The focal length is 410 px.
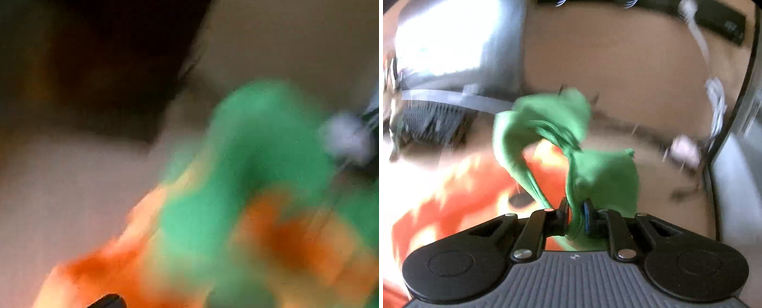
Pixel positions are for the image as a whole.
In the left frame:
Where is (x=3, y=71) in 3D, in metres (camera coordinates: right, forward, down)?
(-0.102, 0.208, -0.047)

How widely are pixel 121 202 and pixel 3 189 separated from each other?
9.6cm

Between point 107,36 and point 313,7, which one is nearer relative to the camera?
point 107,36

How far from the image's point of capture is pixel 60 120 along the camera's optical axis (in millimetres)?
238

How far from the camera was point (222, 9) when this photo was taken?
0.454 m

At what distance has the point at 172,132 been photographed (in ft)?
1.399

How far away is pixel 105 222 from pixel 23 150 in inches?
3.72

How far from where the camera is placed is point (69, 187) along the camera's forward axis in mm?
320

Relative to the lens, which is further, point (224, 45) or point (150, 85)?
point (224, 45)

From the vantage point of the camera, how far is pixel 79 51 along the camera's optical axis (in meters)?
0.216

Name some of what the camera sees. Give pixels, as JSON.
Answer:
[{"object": "green garment", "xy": [255, 167]}]

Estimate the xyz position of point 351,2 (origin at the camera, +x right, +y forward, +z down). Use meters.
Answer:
(0.194, 0.468, -0.195)

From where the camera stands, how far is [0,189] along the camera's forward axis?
291mm

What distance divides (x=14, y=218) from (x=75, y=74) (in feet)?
0.399

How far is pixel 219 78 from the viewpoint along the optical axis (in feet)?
1.694

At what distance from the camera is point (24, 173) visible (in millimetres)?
310

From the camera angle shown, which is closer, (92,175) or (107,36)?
(107,36)
